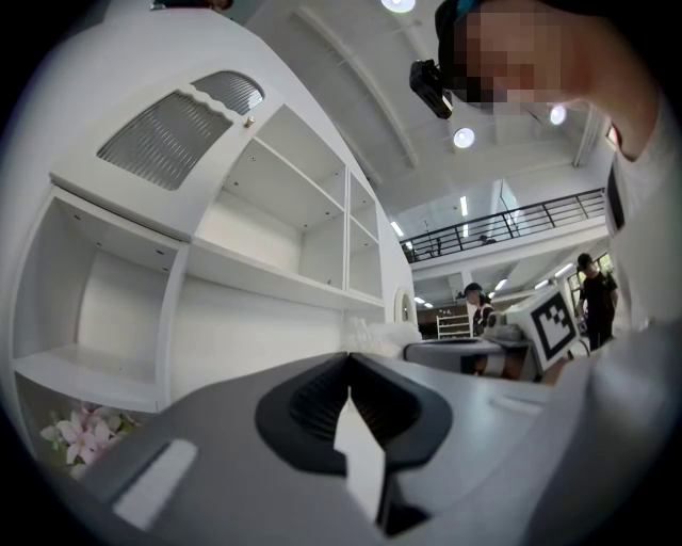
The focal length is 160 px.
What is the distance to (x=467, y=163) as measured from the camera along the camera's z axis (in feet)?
12.890

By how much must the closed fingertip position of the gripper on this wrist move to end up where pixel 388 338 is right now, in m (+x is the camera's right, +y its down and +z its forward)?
(0.044, 0.024, 0.065)

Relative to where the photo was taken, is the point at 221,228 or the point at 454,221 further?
the point at 454,221

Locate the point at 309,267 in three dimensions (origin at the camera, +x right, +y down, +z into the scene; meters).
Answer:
(-0.132, -0.018, 0.621)

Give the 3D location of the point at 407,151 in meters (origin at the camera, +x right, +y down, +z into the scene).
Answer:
(2.021, -3.776, 4.178)

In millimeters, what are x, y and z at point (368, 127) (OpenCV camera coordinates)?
(726, -4225, 3742)

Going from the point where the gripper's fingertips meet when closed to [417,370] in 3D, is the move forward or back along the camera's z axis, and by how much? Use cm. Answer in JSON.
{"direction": "back", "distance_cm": 3.9}

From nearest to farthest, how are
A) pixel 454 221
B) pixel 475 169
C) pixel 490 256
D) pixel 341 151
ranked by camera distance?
pixel 341 151 < pixel 490 256 < pixel 475 169 < pixel 454 221

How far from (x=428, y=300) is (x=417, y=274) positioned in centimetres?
254.2

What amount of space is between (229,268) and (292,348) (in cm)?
39.5

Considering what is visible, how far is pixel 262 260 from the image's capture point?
21.29 inches

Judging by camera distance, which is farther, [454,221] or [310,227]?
[454,221]

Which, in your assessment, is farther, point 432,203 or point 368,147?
point 432,203

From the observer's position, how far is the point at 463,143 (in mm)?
2801

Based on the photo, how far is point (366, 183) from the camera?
1.597 metres

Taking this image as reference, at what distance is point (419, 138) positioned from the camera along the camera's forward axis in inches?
147.35

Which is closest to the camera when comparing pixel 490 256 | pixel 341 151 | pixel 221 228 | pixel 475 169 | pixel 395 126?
pixel 221 228

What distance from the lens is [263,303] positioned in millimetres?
505

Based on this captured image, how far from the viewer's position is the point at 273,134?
531 mm

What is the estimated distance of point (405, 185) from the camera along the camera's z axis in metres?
5.376

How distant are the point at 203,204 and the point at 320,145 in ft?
2.015

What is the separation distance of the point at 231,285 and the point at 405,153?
19.875ft

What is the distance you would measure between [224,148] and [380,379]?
0.436m

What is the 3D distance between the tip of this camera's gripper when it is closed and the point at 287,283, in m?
0.308

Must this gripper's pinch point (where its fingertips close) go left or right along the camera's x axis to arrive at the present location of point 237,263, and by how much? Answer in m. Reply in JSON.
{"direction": "left", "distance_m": 0.210}

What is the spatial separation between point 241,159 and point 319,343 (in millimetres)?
725

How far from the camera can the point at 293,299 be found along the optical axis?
0.559 metres
